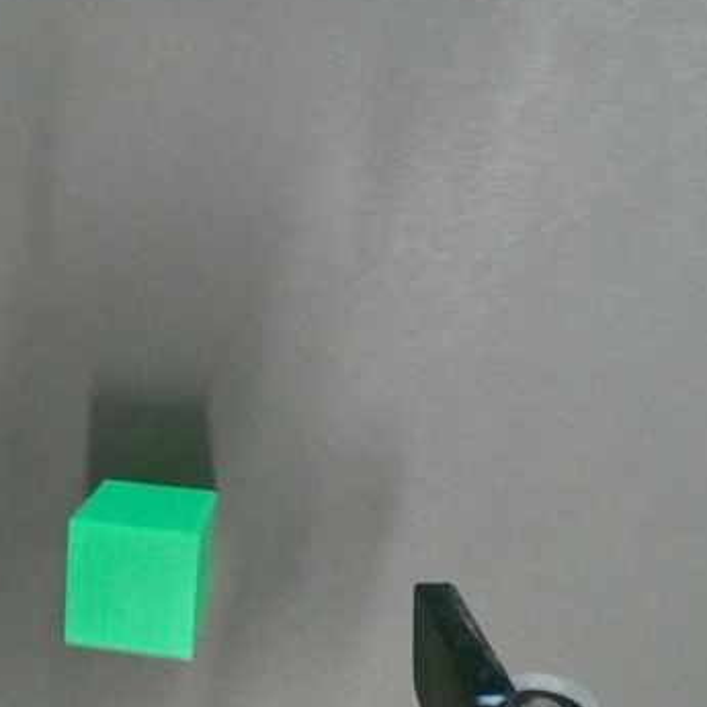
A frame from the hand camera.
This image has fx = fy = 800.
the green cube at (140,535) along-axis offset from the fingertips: 3 cm
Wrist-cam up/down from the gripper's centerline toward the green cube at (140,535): up
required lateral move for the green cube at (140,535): left
